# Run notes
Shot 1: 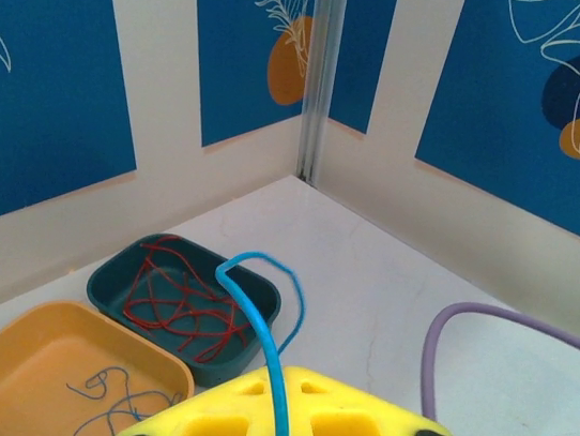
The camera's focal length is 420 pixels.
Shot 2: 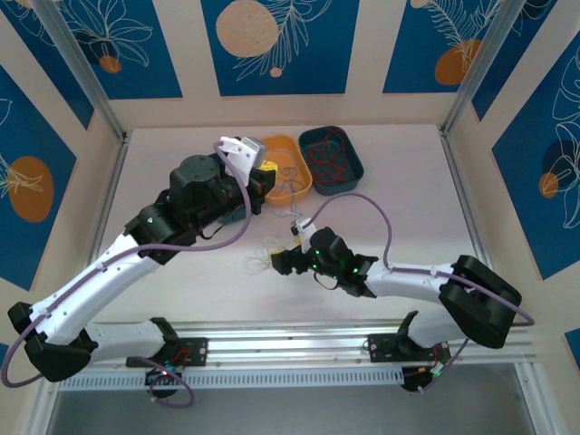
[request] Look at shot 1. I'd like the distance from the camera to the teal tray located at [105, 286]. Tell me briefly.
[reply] It's about 572 millimetres away.
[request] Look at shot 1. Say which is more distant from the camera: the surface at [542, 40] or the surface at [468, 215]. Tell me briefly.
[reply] Farther: the surface at [468, 215]
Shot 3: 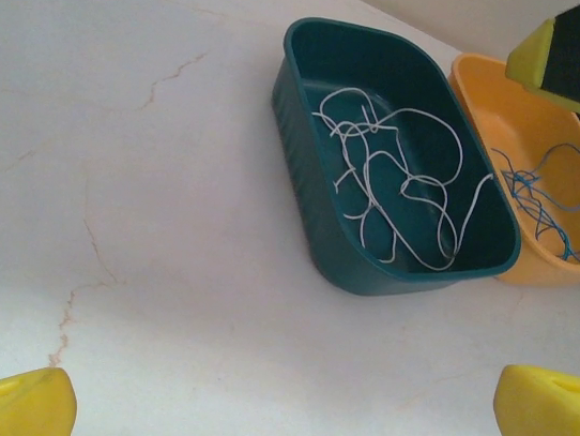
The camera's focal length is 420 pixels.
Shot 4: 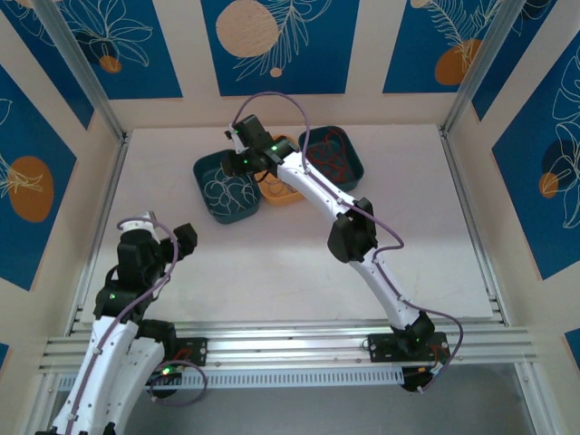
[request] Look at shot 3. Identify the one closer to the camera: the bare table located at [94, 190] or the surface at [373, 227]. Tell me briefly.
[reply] That's the bare table located at [94, 190].
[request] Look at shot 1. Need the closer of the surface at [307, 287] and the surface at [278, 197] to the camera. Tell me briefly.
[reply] Closer: the surface at [307, 287]
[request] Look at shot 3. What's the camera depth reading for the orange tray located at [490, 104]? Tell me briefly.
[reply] Roughly 501 millimetres from the viewpoint.
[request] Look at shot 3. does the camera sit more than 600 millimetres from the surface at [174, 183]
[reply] no
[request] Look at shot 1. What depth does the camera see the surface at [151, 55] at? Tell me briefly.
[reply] Looks like 587 millimetres.
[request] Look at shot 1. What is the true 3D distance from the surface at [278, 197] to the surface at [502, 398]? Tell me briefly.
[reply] Roughly 514 millimetres in a straight line.
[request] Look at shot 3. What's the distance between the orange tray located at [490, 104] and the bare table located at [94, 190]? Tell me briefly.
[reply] Looks like 443 millimetres.
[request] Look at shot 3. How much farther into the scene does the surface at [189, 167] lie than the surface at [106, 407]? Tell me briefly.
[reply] 97 millimetres more distance.
